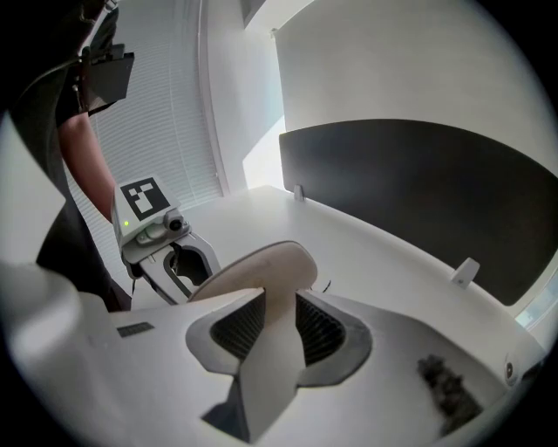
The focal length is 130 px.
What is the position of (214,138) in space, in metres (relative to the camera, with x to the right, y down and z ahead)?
(-0.331, -0.421, 0.550)

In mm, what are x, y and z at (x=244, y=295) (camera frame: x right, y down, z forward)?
(-28, 56, 91)

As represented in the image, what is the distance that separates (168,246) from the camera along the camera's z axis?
14.0 centimetres

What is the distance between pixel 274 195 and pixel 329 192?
0.914 feet

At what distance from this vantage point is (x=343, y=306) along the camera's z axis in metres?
0.068

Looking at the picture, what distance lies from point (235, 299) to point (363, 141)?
34.0 centimetres

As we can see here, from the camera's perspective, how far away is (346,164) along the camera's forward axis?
28.7 cm

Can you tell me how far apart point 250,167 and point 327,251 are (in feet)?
2.101

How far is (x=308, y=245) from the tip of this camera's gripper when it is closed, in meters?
0.193

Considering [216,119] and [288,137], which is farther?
[216,119]

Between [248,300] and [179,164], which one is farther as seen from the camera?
[179,164]

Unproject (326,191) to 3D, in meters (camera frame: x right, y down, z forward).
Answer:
(0.137, -0.094, 0.381)

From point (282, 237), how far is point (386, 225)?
0.817ft

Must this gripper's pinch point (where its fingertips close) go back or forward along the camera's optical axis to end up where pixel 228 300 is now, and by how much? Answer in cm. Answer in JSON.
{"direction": "back", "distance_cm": 2.8}

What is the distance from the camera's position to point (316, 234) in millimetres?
318

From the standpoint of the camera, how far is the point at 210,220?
45.8 cm

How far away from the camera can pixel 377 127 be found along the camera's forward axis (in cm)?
18.8

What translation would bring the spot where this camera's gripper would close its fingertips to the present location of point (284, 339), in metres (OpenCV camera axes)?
(0.011, 0.086, 0.020)

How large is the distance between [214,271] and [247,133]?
2.357ft

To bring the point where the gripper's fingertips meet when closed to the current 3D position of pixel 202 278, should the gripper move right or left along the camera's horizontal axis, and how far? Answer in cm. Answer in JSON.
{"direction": "left", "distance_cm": 11.3}

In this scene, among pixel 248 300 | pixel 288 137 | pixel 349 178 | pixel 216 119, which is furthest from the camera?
pixel 216 119

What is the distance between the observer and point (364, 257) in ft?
0.765

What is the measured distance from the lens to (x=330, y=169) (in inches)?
13.29

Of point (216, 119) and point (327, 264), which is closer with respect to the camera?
point (327, 264)

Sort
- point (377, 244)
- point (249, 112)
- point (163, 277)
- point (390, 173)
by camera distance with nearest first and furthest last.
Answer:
point (163, 277) < point (390, 173) < point (377, 244) < point (249, 112)

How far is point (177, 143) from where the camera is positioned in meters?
0.479

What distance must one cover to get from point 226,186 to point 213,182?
0.239ft
